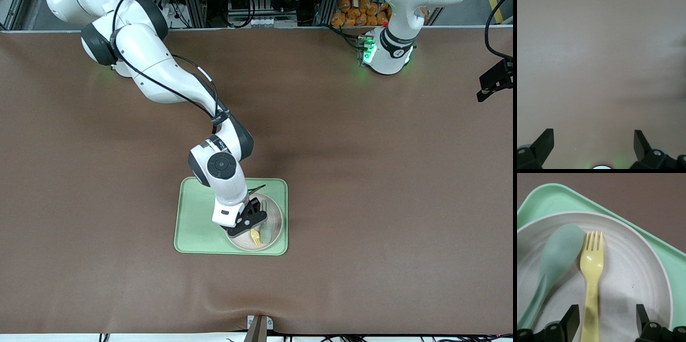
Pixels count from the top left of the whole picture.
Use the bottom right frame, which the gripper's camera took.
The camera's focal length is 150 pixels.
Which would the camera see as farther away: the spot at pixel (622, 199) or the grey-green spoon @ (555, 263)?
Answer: the spot at pixel (622, 199)
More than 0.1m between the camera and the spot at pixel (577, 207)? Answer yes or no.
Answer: yes
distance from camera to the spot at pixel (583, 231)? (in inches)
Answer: 6.8in
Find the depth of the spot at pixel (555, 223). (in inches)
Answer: 6.6in
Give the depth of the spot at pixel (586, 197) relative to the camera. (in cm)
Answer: 18.1cm
